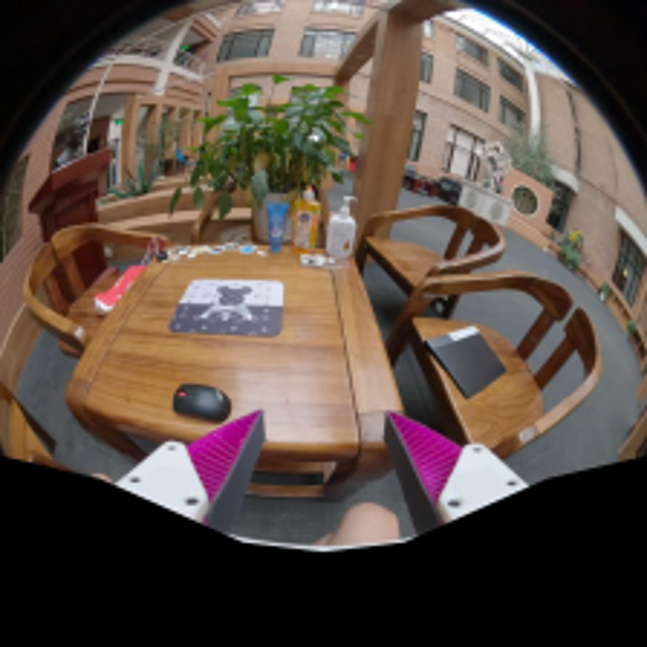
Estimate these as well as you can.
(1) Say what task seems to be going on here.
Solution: The gripper seems to be about to pick up the black mouse, perhaps to place it on the patterned mat.
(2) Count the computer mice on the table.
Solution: There is one computer mouse on the table.
(3) Estimate the distance from the camera to point (449, 446).
Solution: approx. 10.4 cm
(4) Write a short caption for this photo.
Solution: Gripper facing a wooden table in a brick-walled atrium
